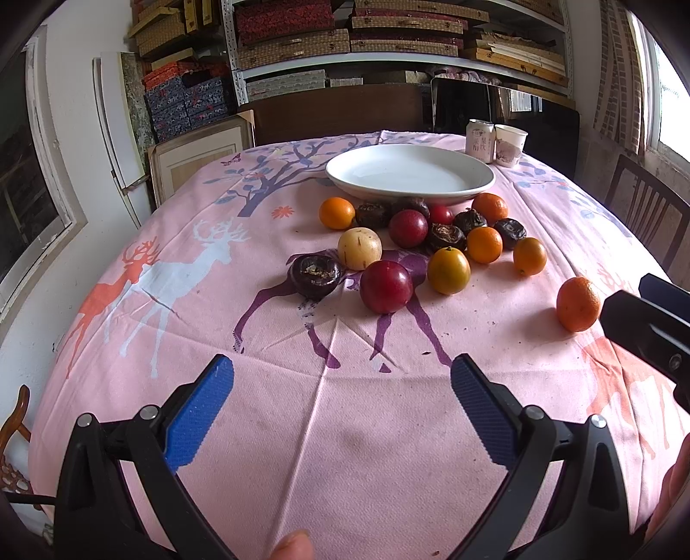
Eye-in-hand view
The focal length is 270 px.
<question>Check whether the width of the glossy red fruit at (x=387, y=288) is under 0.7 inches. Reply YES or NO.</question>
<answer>NO</answer>
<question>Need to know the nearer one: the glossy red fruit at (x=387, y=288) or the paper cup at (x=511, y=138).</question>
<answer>glossy red fruit</answer>
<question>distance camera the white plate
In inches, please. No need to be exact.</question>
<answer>16</answer>
